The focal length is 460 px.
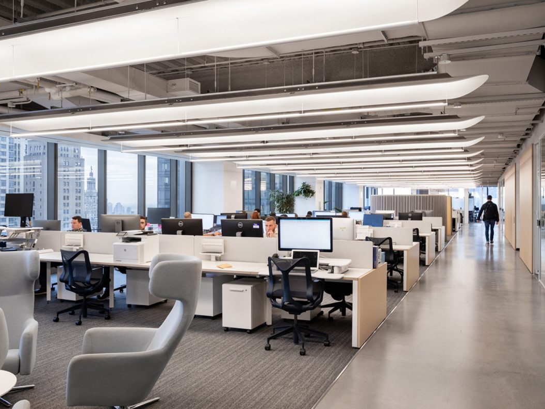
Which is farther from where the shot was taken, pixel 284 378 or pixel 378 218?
pixel 378 218

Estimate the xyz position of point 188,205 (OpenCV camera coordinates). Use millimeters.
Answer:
(-2778, 17, 15304)

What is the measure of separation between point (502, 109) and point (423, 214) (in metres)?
9.63

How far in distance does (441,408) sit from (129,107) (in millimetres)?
4718

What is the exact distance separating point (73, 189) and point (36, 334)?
8.34 metres

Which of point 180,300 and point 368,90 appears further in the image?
point 368,90

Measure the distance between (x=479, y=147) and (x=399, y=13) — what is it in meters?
9.31

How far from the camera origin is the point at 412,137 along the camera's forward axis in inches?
349

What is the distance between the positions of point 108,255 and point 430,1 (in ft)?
18.6

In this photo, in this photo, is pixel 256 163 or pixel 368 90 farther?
pixel 256 163

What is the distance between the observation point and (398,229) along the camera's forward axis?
8577 mm

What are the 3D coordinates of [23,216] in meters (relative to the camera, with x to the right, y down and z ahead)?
(-4.17, 0.21, 7.78)

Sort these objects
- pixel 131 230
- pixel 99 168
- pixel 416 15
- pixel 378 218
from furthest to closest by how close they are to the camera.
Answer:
pixel 99 168
pixel 378 218
pixel 131 230
pixel 416 15

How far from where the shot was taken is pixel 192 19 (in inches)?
116

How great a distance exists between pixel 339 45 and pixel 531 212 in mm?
5865

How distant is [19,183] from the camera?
9.66 metres

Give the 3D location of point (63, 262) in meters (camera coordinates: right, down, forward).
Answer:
(-2.74, 0.76, 6.07)

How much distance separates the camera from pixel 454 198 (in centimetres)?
3725

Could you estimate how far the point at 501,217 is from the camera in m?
28.6

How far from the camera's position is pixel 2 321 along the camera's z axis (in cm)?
159

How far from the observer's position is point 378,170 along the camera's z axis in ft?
52.7

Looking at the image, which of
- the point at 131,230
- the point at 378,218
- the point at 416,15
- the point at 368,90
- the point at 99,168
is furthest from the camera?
the point at 99,168

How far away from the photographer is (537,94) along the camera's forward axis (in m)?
6.26
